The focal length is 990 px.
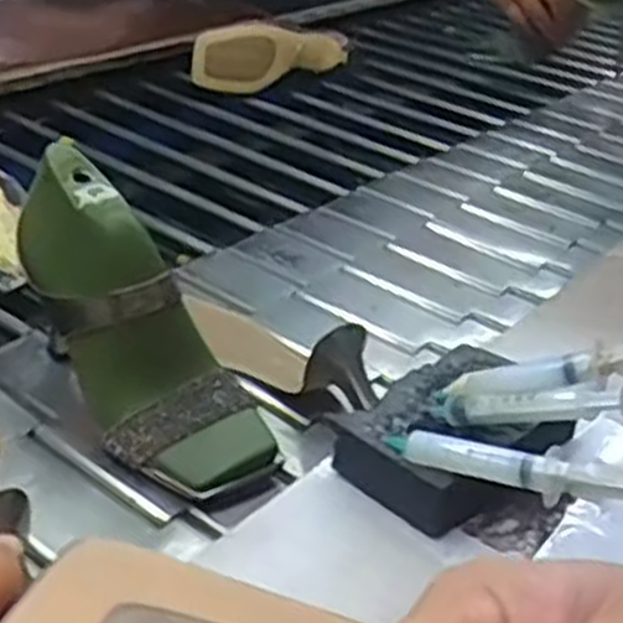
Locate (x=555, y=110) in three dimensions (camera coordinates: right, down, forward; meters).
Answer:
(0.326, -0.269, 1.302)

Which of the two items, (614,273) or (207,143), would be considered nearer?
(614,273)

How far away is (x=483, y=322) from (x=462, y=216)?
217 millimetres

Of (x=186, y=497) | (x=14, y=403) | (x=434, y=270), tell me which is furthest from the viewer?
(x=434, y=270)

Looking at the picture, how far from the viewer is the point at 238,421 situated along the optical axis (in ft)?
2.02

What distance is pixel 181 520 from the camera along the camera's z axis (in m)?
0.59

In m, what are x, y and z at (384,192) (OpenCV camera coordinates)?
(0.076, -0.124, 1.025)

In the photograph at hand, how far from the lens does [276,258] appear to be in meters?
0.89

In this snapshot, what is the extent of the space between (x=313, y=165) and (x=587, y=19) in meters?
0.49

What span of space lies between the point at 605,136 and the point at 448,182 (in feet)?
0.91

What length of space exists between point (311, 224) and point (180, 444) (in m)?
0.39

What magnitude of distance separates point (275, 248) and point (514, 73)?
2.085 ft

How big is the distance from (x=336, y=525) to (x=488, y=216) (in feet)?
1.80

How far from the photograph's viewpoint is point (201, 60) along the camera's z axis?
1.24m

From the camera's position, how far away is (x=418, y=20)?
5.489 feet

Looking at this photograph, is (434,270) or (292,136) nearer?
(434,270)

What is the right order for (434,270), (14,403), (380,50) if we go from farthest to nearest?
(380,50) > (434,270) > (14,403)

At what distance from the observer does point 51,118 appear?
115.5cm

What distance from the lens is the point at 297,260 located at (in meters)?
0.88

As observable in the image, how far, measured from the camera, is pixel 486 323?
799mm

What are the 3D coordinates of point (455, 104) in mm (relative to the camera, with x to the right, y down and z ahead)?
(191, -276, 1304)

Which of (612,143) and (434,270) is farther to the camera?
(612,143)

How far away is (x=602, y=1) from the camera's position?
136.9 centimetres
